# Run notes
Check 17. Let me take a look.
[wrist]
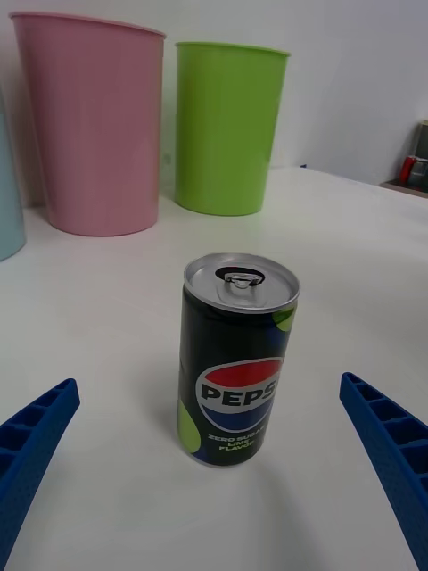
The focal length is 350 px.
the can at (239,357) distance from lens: 149 millimeters
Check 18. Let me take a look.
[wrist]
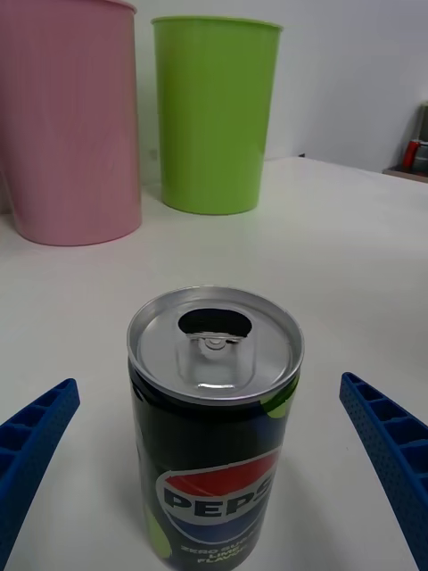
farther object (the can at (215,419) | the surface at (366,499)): the surface at (366,499)
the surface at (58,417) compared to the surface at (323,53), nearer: the surface at (58,417)
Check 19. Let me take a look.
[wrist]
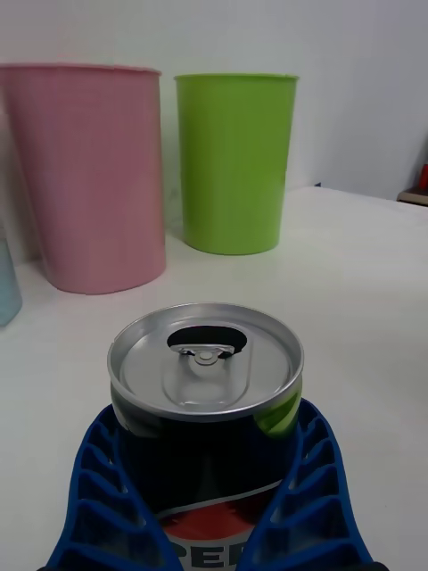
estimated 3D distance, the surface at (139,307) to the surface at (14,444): 177 millimeters
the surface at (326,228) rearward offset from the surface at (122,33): 157 millimeters
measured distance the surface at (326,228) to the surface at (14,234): 481 millimeters
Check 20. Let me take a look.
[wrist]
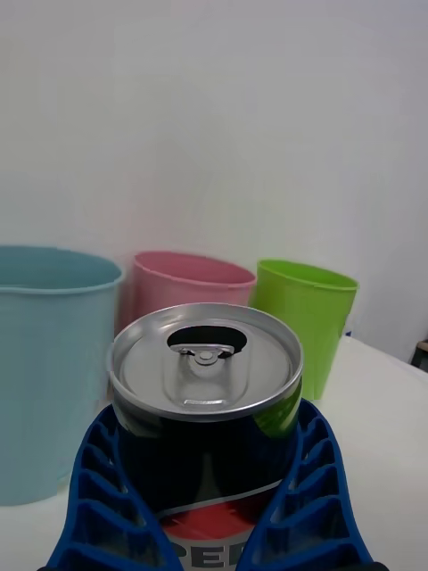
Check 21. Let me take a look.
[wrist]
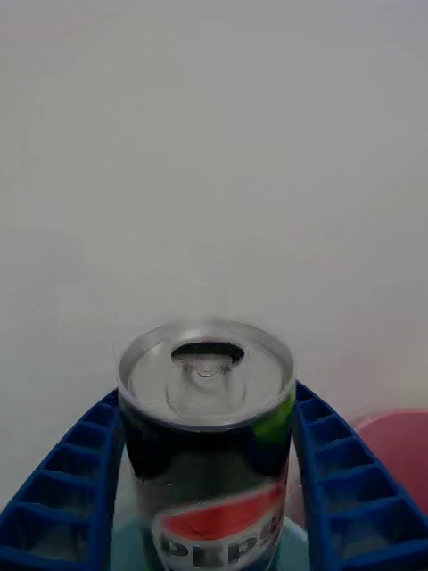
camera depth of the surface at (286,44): 183 millimeters
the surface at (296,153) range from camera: 201 millimeters
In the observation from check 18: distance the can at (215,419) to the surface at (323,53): 915 millimeters
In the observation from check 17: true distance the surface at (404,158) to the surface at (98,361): 1548 millimeters
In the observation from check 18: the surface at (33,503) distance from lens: 159 millimeters
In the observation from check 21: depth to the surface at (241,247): 207 millimeters
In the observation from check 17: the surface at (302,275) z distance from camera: 392 millimeters
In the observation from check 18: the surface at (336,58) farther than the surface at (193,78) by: 407 millimeters
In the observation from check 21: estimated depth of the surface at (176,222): 191 millimeters
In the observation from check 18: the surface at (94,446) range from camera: 184 millimeters
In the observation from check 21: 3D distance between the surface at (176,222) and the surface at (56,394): 119 millimeters
